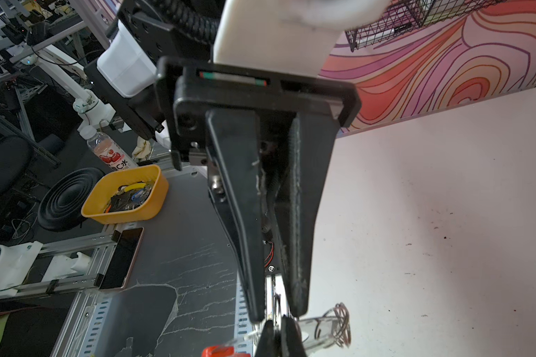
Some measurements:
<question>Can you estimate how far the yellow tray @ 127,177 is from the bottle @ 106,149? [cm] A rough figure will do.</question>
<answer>10 centimetres</answer>
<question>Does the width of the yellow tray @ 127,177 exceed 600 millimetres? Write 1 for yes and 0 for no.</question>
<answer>0</answer>
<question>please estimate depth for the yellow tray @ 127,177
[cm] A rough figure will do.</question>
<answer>76 centimetres</answer>
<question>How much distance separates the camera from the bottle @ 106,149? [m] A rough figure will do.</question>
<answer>0.74 metres</answer>
